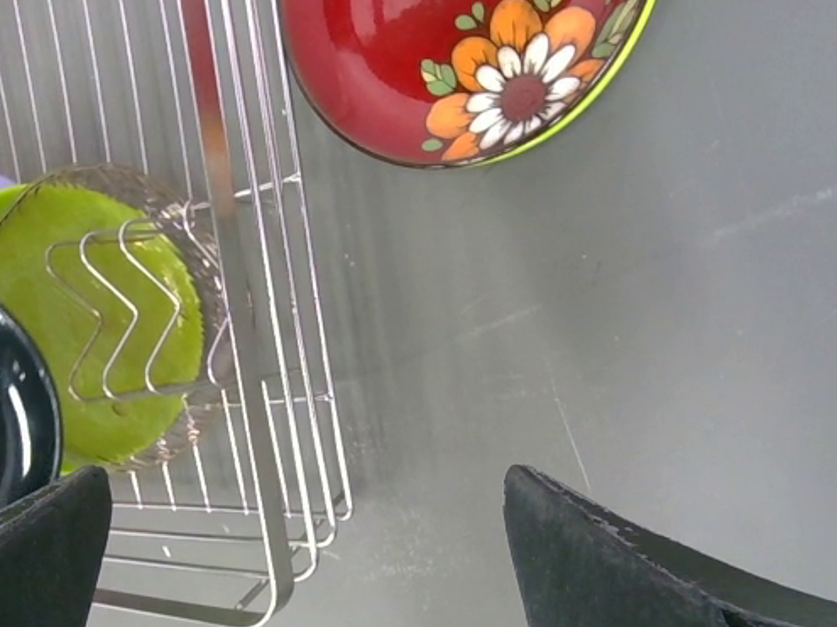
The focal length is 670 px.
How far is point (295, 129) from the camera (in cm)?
34.3
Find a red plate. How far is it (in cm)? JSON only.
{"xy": [433, 71], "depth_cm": 28.7}
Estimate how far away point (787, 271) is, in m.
0.244
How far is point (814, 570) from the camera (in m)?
0.257
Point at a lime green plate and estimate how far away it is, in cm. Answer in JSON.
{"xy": [107, 433], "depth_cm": 35.2}
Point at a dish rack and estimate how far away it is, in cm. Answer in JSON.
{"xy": [80, 66], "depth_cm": 42.0}
